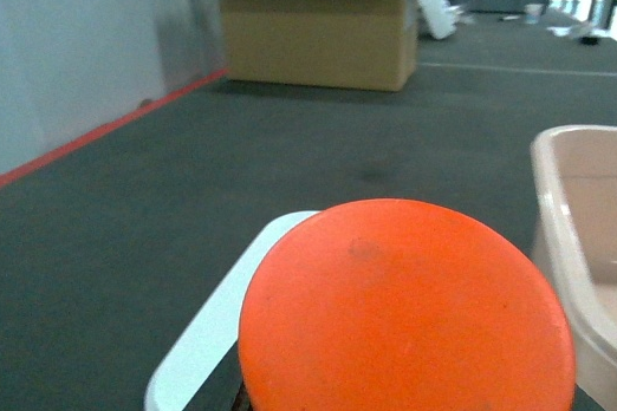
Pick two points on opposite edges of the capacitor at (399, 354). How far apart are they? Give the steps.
Actual size ≈ 4.5 cm
Edges: (239, 354), (573, 354)
Apparent size = 573 − 239 = 334 px
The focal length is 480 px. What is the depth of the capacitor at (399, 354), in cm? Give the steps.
Distance = focal length × actual size / apparent size = 480 × 4.5 / 334 = 6.5 cm
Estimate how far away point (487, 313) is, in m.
0.064
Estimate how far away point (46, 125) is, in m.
0.842
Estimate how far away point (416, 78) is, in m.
1.307
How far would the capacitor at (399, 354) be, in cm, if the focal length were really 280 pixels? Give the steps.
Distance = focal length × actual size / apparent size = 280 × 4.5 / 334 = 3.8 cm
